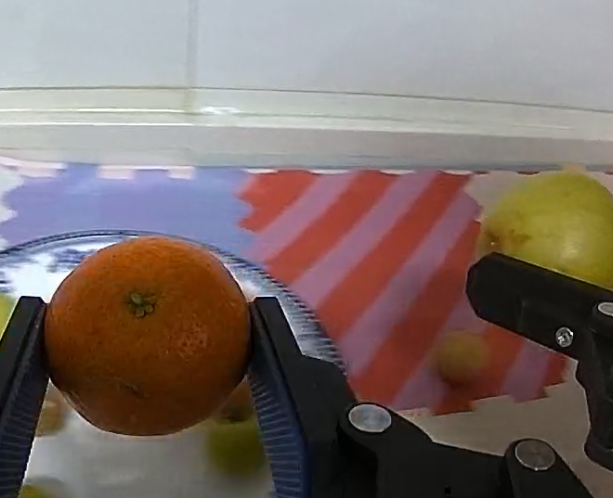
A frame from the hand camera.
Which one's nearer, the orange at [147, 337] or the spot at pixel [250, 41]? orange at [147, 337]
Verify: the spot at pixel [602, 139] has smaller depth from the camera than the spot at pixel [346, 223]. No.
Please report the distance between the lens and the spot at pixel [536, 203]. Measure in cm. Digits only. 16.6
